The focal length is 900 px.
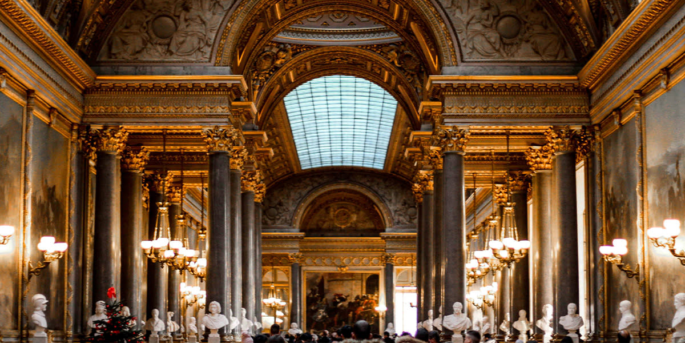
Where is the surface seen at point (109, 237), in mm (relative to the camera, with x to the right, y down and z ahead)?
(-5855, 1659, 22625)

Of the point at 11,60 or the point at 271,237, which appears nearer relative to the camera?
the point at 11,60

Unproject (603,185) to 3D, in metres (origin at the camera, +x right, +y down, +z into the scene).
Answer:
(6.33, 0.34, 21.84)

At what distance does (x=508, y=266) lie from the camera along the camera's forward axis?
26.1 m

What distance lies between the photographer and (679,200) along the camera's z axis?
53.2 ft

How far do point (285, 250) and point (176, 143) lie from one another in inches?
1061

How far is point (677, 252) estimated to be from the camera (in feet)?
51.0

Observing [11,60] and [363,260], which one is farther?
[363,260]

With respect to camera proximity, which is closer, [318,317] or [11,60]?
[11,60]

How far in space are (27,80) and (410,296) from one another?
136 ft

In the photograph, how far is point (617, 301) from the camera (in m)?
20.5

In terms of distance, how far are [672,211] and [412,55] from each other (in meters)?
15.4

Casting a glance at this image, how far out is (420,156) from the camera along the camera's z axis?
3125cm

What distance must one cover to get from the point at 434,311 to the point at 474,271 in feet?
31.5

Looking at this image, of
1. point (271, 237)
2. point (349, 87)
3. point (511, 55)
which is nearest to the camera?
point (511, 55)

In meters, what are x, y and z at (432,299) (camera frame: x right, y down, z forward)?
(3.11, 4.44, 31.14)

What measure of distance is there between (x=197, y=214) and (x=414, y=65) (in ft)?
52.0

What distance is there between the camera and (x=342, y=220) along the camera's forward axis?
2254 inches

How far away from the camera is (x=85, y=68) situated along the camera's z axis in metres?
21.5

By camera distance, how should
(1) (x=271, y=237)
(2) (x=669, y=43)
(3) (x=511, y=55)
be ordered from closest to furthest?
(2) (x=669, y=43) < (3) (x=511, y=55) < (1) (x=271, y=237)

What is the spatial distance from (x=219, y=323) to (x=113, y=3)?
8.32 meters

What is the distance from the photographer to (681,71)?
16.1m

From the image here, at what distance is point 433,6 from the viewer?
23.1 metres
